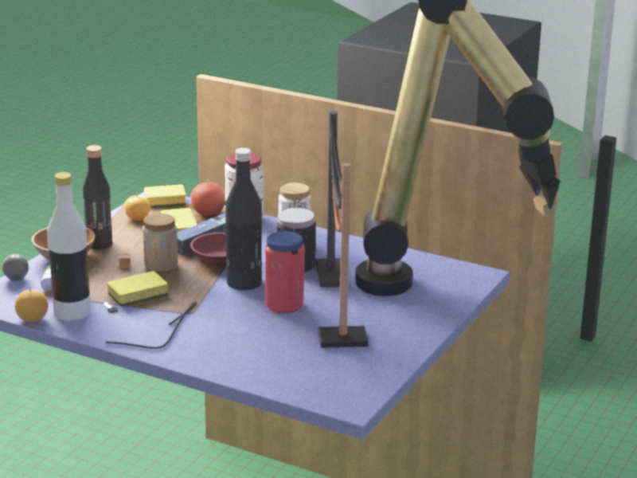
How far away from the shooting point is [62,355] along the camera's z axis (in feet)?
14.734

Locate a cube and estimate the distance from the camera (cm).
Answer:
(124, 260), 310.1 cm

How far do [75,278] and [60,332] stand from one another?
111 mm

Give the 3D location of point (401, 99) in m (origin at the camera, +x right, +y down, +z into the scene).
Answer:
(0.166, -0.278, 2.863)

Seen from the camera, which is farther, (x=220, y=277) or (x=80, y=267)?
(x=220, y=277)

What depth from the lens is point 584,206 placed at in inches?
220.44

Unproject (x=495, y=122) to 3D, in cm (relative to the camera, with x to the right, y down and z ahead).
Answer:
(50.4, -33.2, 407.2)

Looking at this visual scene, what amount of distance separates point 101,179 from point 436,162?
794 mm

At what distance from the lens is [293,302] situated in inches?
114.84

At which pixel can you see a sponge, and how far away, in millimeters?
(166, 196), 3396 millimeters

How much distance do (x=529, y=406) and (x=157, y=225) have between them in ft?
3.524

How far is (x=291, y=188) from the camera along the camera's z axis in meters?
3.174

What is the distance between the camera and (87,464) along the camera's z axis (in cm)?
394.6

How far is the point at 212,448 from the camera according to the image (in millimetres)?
4025

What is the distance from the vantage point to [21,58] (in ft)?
23.636

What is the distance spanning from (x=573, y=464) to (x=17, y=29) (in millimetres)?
4680

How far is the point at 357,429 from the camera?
2552mm

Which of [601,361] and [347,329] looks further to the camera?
[601,361]

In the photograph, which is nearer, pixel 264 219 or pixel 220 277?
pixel 220 277
